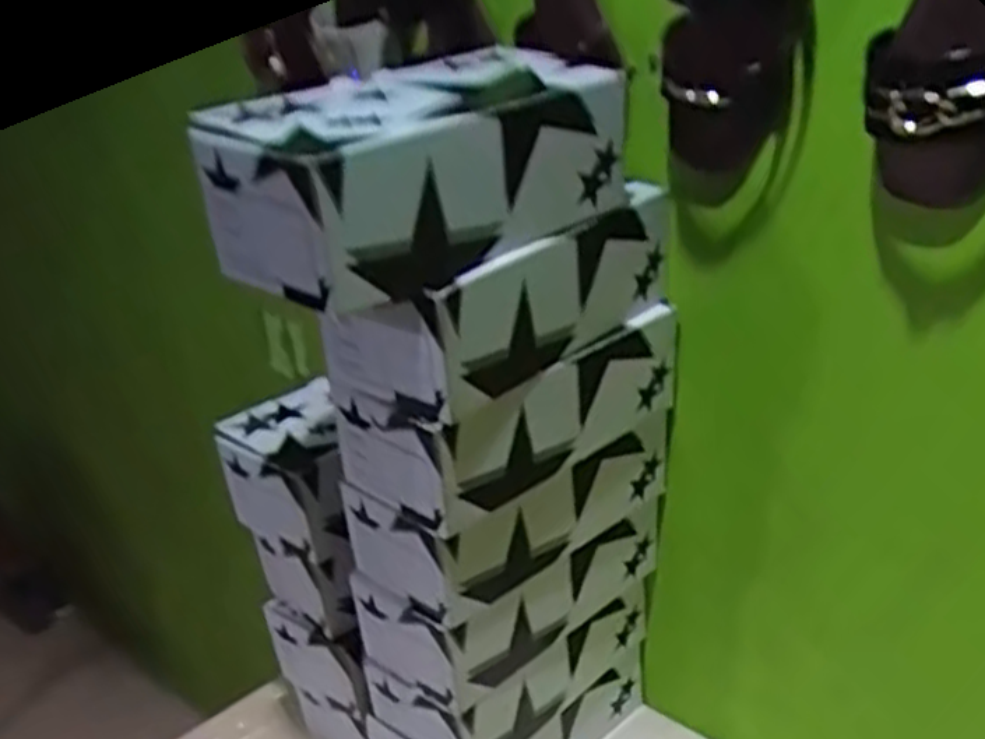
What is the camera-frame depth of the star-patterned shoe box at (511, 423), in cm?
78.6
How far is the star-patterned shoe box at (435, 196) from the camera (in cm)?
64.3
